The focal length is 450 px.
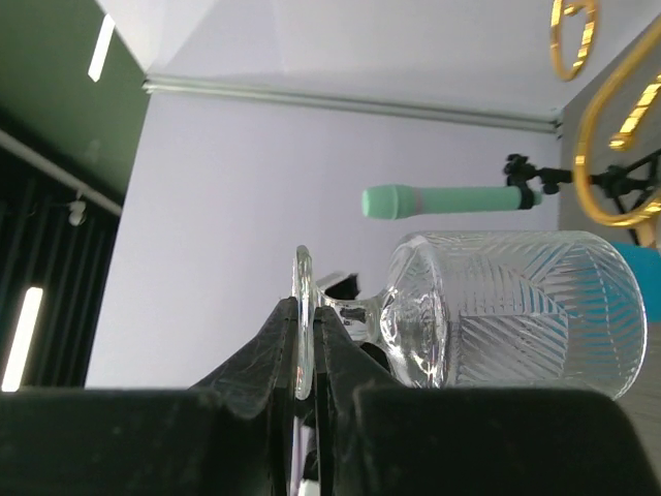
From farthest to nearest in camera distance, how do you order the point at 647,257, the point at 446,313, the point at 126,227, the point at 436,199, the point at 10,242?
the point at 10,242 > the point at 126,227 > the point at 436,199 > the point at 647,257 > the point at 446,313

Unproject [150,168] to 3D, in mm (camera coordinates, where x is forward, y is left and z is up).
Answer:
(995, 408, 179)

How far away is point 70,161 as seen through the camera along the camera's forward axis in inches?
87.99

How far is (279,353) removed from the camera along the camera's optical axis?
0.090 m

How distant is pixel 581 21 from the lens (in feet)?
2.356

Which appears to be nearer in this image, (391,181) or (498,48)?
(498,48)

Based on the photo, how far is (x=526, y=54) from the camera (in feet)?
2.651

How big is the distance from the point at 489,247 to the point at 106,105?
2.200 meters

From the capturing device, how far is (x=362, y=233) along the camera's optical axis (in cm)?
97.5

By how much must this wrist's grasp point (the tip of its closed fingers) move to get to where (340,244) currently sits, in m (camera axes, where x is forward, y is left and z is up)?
(0.820, -0.028, 0.025)

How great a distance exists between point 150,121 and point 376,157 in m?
0.528

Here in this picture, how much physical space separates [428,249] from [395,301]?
23mm

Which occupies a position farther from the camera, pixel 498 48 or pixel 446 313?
pixel 498 48

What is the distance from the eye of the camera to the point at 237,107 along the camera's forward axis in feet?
3.370

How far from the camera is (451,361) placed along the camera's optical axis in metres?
0.152

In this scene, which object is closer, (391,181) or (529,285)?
(529,285)

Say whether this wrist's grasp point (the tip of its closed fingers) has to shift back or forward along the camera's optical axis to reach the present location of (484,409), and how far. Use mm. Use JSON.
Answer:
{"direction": "back", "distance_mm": 116}

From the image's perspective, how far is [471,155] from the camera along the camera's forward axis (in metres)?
1.014

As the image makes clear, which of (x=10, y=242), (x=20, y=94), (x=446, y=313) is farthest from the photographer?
(x=10, y=242)

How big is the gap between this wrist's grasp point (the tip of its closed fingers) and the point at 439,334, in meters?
0.047

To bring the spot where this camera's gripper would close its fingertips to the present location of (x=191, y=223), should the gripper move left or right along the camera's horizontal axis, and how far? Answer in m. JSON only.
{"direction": "left", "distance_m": 0.298}

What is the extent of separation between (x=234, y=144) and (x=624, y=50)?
757 mm

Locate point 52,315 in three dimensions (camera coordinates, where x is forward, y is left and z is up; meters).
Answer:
(2.291, 1.471, -0.357)

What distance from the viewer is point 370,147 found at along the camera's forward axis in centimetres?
101.4

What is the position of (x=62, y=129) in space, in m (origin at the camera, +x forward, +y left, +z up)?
(2.048, 1.264, 0.557)

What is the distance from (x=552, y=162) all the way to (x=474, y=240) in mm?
968

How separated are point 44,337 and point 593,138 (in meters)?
2.502
